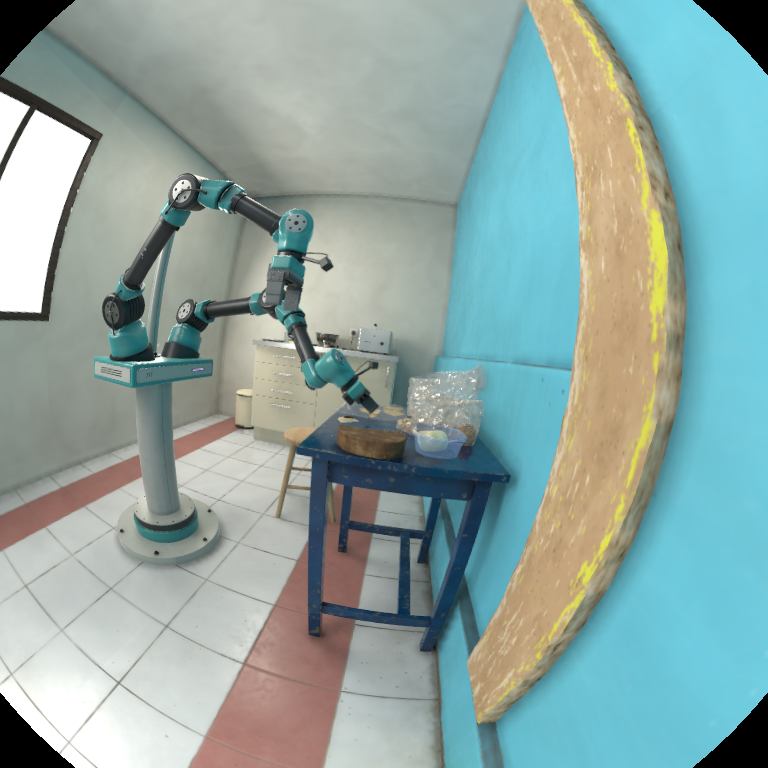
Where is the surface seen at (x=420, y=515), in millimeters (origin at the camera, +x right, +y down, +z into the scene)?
(222, 801, 1679)

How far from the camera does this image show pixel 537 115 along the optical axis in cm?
62.2

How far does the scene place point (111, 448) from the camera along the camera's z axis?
1.525 metres

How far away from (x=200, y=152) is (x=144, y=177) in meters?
0.725

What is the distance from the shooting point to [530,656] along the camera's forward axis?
0.273 metres

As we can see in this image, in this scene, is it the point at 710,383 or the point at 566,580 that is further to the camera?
the point at 566,580

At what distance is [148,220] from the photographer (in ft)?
4.982

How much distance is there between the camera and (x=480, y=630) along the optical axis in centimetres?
54.4

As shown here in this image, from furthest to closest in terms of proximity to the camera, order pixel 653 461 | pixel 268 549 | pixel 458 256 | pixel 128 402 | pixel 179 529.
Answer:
pixel 458 256 → pixel 128 402 → pixel 268 549 → pixel 179 529 → pixel 653 461

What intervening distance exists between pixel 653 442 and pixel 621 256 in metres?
0.229

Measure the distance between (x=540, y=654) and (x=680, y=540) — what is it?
0.865ft

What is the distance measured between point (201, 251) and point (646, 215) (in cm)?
312.2

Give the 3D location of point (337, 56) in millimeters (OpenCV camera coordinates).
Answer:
(-258, -1814, 900)

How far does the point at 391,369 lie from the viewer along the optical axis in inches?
91.24

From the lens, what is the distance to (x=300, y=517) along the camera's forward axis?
4.839 ft

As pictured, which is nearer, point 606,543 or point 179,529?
point 606,543

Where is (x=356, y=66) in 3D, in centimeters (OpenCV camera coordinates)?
(-15.7, -181.0, 98.6)

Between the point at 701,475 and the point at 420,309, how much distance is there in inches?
109.64

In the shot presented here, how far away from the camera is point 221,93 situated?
42.33 inches

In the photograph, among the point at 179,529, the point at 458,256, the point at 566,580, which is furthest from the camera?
the point at 458,256

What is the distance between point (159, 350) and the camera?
2.015 meters

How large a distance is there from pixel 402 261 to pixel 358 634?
114.47 inches
